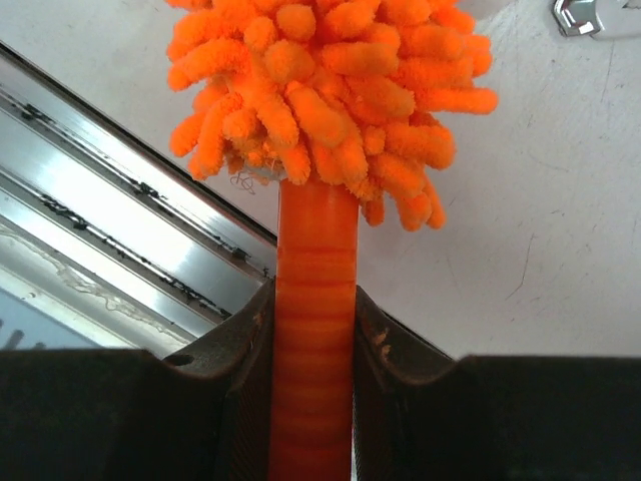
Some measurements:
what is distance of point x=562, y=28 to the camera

approximately 19.1 centimetres

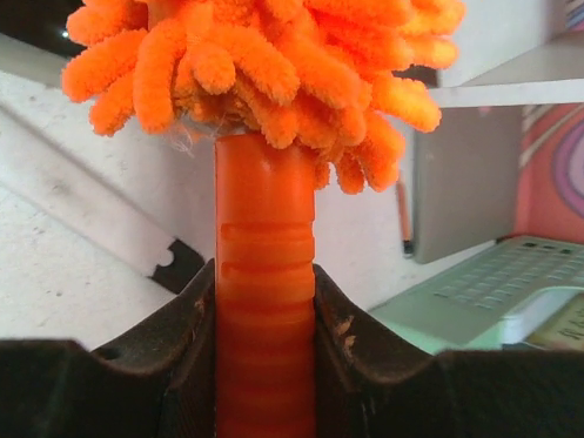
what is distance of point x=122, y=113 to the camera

approximately 9.5 centimetres

